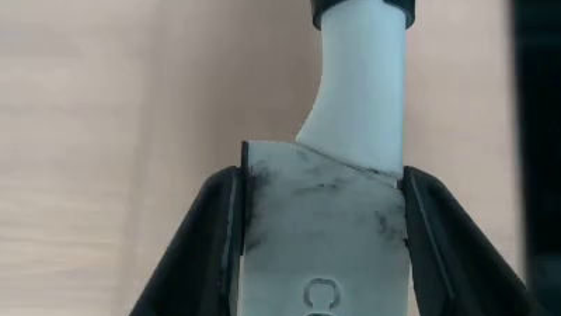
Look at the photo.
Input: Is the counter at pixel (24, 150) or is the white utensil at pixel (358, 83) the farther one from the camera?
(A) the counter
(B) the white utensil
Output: (A)
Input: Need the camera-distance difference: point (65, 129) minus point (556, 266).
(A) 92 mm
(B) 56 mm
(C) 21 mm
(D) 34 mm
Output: (B)
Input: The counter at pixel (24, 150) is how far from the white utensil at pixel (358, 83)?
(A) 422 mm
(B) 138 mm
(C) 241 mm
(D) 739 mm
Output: (C)
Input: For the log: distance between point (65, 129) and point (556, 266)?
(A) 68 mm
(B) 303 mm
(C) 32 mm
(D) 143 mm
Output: (B)
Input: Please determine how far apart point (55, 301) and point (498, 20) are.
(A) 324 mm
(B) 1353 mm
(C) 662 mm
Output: (A)
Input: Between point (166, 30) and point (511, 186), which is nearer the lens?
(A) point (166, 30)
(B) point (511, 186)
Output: (B)
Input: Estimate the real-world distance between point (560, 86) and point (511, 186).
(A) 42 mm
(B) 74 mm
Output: (B)
